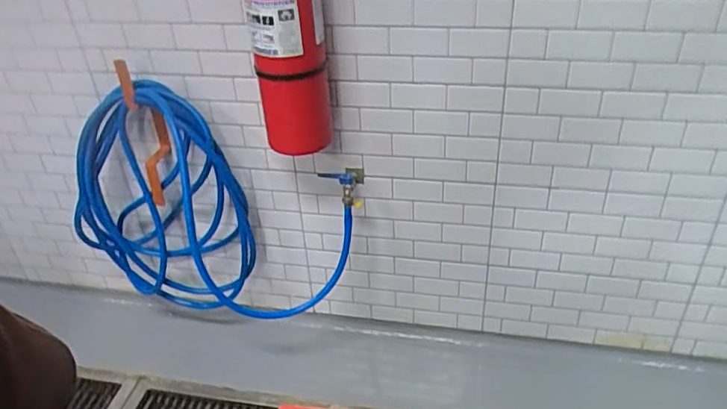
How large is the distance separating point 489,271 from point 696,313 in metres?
0.539

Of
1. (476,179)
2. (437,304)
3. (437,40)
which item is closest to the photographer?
(437,40)

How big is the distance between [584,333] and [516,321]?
18.4cm

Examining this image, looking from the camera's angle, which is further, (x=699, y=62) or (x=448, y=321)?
(x=448, y=321)

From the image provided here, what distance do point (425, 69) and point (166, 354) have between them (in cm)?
138.0

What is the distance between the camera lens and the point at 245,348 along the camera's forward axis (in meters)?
1.944

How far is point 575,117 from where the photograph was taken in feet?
4.210

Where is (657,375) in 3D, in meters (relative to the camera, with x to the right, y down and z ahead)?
(0.829, 0.484, 1.642)

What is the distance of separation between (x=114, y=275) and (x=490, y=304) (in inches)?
50.73

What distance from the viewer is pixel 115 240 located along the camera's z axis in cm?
172.2

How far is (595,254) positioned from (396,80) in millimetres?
667

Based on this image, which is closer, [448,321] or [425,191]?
[425,191]

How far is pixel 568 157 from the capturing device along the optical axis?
4.378 feet

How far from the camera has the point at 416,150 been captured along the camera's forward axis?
1.463m

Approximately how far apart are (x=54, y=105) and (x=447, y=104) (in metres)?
1.143

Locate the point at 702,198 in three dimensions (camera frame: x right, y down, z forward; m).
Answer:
(0.772, -0.014, 1.323)

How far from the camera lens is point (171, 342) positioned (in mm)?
2039

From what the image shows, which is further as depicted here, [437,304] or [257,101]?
[437,304]

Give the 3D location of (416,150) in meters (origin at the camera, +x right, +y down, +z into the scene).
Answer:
(0.132, -0.136, 1.461)

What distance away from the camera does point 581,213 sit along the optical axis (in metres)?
1.417

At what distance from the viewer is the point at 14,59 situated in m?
1.527

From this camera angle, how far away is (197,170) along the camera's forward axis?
1.651 m

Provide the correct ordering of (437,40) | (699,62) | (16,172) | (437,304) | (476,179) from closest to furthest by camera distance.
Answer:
(699,62)
(437,40)
(476,179)
(437,304)
(16,172)
